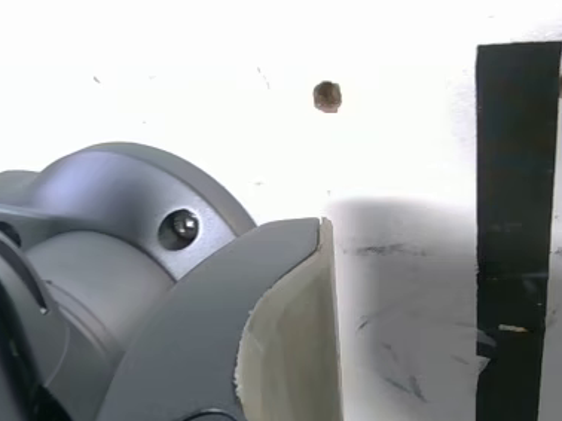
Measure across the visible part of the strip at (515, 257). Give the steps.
True size ~ 2.0 cm
Opposite edges: (476, 255), (549, 259)
Size in the image = sqrt((549 - 476)**2 + (259 - 255)**2) = 73 px
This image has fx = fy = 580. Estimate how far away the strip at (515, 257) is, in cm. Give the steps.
Depth = focal length * true size / size in the image = 580 * 2.0 / 73 = 15.9 cm
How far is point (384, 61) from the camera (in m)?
0.154
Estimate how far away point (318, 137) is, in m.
0.170
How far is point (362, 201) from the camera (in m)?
0.175
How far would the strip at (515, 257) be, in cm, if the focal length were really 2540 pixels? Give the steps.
Depth = focal length * true size / size in the image = 2540 * 2.0 / 73 = 69.6 cm
